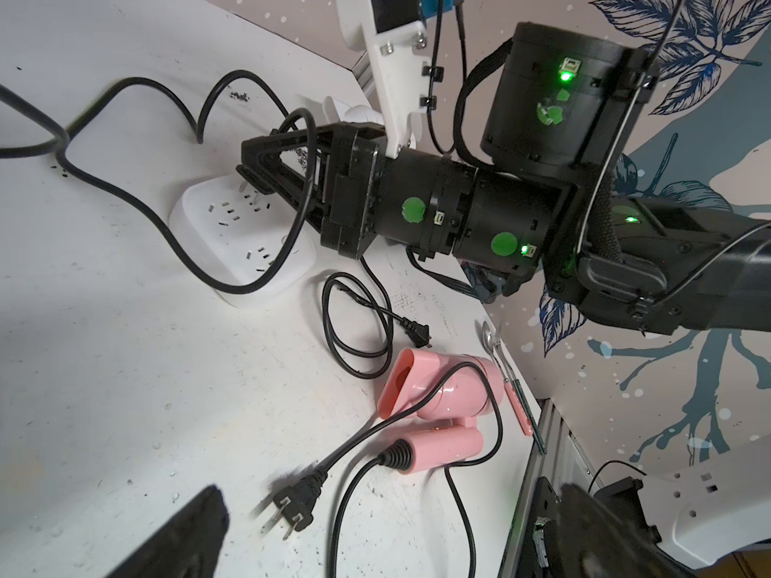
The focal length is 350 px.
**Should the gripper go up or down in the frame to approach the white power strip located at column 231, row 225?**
up

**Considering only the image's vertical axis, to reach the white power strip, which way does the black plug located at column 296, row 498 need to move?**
up

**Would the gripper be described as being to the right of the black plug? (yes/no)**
yes

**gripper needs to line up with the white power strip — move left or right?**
left

